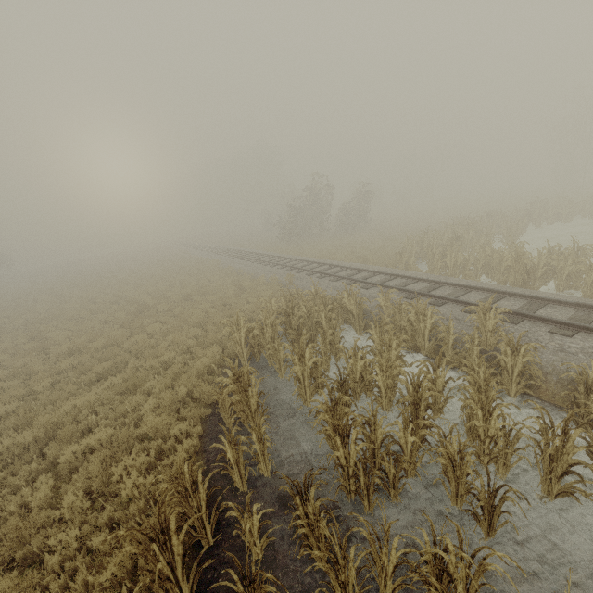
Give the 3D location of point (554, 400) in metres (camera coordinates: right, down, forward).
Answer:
(5.73, 2.31, 6.58)

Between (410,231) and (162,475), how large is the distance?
28.2 m

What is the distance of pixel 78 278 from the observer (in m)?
34.9

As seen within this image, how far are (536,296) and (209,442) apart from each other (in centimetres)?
1087

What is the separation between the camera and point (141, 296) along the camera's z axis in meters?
20.5

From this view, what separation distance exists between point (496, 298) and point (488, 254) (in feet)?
15.9

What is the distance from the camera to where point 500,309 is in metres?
7.70

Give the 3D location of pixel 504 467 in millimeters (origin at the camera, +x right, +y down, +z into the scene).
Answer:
(3656, 3004, 5211)

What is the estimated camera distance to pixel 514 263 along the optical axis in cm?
1182

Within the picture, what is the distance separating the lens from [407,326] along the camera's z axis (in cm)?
945

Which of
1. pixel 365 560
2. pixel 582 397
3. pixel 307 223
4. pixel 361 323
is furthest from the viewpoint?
pixel 307 223

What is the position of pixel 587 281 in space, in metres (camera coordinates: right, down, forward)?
(10.37, -0.54, 10.55)

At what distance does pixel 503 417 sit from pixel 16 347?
757 inches

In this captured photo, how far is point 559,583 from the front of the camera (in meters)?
3.88

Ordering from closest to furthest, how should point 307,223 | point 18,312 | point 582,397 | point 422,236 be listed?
1. point 582,397
2. point 422,236
3. point 18,312
4. point 307,223

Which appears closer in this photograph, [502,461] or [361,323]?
[502,461]

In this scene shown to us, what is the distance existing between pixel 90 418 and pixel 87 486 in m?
2.51

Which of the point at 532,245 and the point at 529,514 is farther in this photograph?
the point at 532,245

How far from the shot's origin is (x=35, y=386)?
10.1m

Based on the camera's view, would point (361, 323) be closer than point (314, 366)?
No
